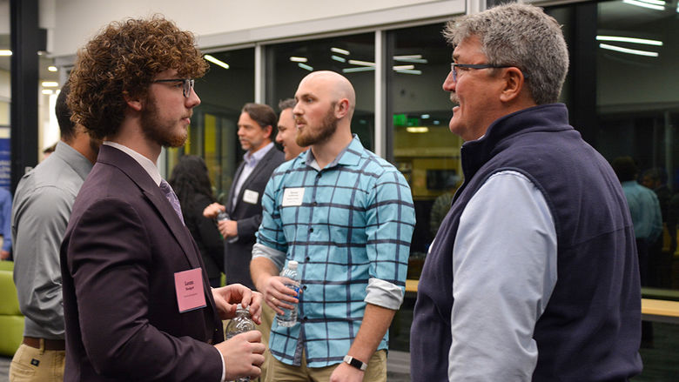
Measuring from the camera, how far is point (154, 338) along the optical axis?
4.53ft

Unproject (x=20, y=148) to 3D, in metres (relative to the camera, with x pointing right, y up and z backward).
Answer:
(-3.84, 0.51, -7.84)

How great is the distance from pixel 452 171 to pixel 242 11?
262 centimetres

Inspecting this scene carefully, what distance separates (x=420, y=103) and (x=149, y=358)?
459 centimetres

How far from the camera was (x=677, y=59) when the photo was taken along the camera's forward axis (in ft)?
15.5

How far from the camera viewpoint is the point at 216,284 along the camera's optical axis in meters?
5.00

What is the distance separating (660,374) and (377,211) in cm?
385

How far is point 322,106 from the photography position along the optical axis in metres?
2.82

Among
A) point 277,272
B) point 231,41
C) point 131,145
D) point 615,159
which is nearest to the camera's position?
point 131,145

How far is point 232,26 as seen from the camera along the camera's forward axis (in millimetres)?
6465

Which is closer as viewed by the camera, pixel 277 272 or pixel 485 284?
pixel 485 284

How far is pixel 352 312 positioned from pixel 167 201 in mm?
1217

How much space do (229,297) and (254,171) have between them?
270 cm

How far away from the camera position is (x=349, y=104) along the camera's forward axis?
2881mm

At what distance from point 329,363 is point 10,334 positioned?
15.8ft

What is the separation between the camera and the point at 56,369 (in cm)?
237

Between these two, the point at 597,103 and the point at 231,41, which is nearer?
the point at 597,103

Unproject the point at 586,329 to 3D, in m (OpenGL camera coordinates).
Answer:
(0.51, -0.29, -1.34)

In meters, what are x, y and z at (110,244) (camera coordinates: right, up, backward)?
(-0.48, -0.11, -1.36)

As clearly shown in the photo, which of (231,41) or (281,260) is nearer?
(281,260)

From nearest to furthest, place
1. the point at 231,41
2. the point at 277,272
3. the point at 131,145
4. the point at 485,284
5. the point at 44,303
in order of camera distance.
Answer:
the point at 485,284 → the point at 131,145 → the point at 44,303 → the point at 277,272 → the point at 231,41

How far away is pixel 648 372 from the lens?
5254 mm

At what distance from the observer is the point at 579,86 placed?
5.08 m
